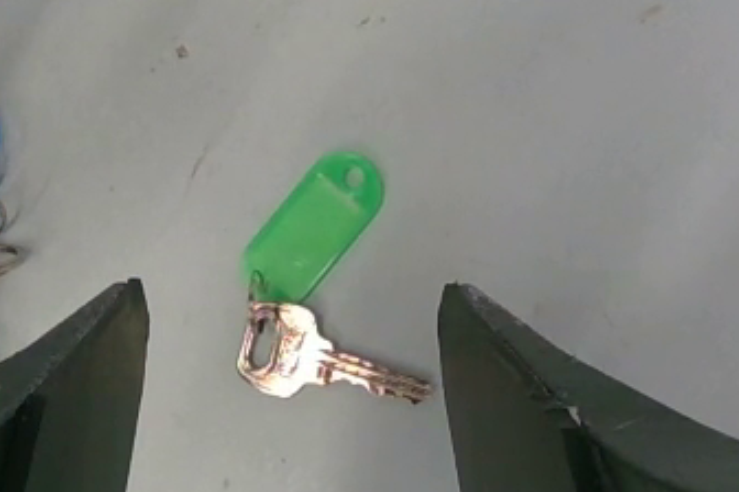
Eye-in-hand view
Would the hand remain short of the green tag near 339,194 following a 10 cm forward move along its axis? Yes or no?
no
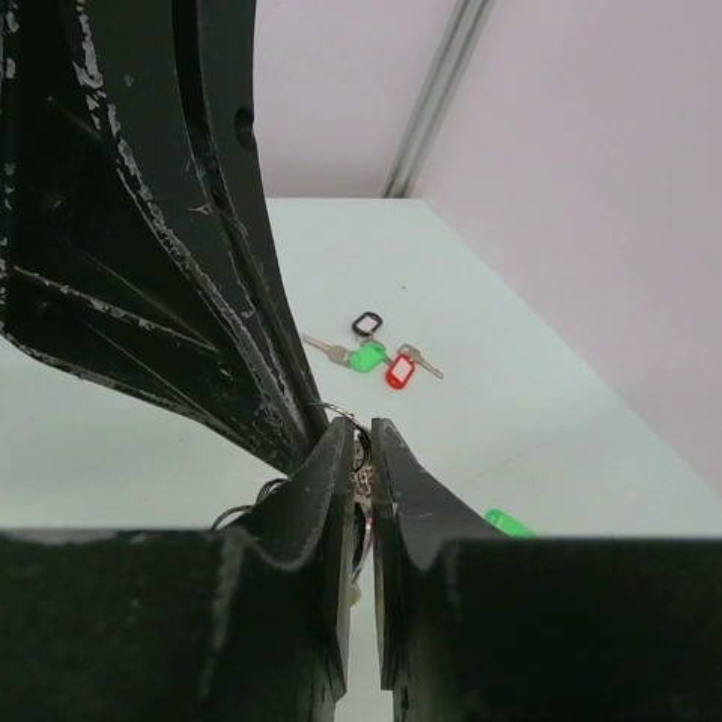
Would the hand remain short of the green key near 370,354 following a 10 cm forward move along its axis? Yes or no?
yes
